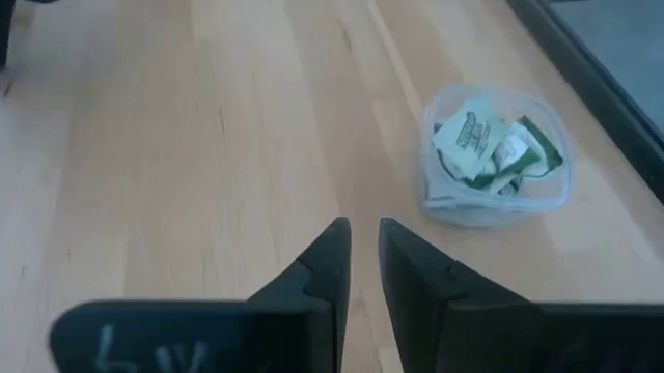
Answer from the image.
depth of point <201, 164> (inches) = 9.7
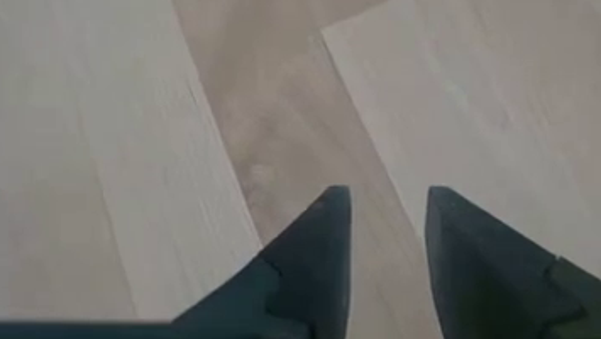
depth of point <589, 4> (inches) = 7.5
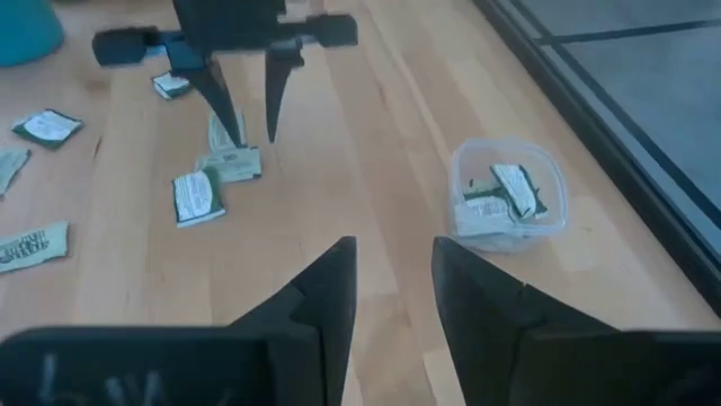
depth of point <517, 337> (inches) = 2.4
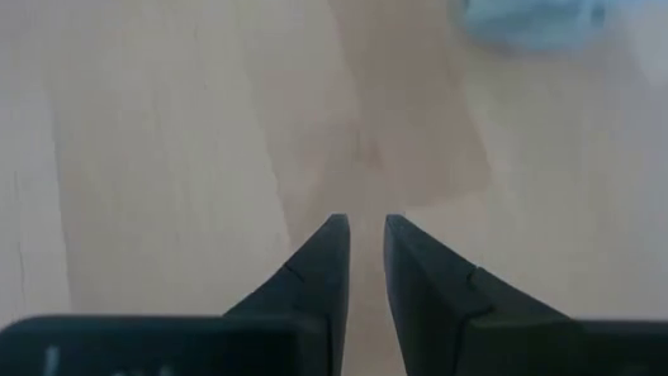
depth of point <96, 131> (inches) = 7.2
